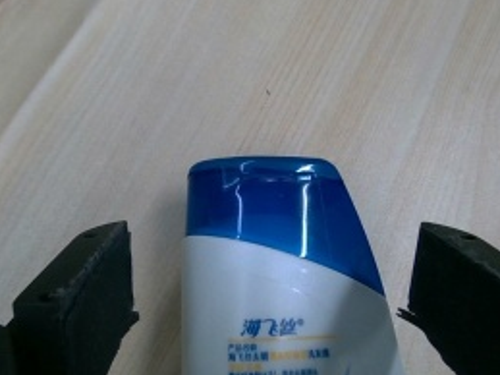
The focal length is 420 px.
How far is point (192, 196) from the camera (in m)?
0.110
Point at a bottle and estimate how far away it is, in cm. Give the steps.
Location: (290, 308)
Endpoints: (182, 304), (387, 304)
Size in pixels = 387 − 182 = 205 px
Actual size ≈ 5.1 cm
Depth = focal length × actual size / size in pixels = 420 × 5.1 / 205 = 10.4 cm
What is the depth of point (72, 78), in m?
0.145
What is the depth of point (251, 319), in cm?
9.6
